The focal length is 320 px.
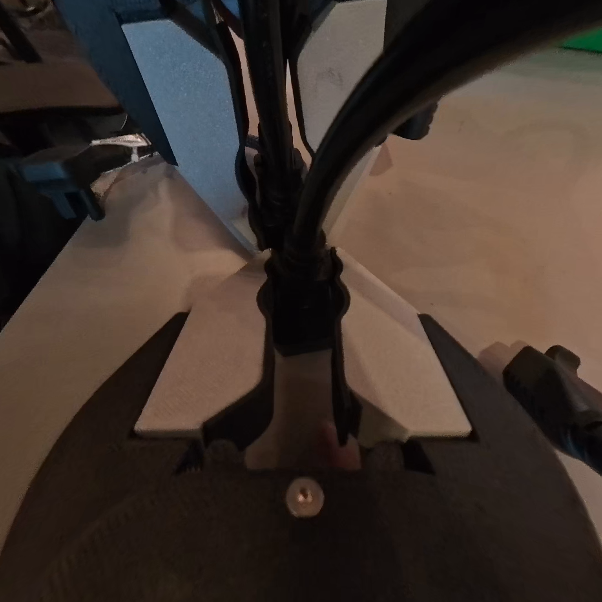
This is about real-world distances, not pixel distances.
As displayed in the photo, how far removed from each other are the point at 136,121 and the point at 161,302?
0.11m

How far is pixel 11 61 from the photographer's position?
1.43 meters

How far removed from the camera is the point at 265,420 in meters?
0.08

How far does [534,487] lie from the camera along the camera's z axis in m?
0.06

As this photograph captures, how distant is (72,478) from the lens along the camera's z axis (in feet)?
0.19

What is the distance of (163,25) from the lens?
7.7cm

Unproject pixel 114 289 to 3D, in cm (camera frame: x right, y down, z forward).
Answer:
(-11.1, -0.8, 18.9)

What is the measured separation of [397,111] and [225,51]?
0.217 ft

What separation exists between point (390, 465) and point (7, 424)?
19.4cm

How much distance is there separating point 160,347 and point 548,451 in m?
0.09

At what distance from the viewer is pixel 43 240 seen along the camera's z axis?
0.30m

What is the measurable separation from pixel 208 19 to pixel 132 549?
12.0 centimetres

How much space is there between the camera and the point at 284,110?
0.278ft

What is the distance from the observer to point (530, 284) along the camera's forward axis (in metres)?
0.18

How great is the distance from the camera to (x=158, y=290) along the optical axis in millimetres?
188

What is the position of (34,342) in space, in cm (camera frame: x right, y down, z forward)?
(-14.7, 2.2, 17.8)

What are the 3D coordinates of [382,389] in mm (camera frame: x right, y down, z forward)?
(18, 20, 73)
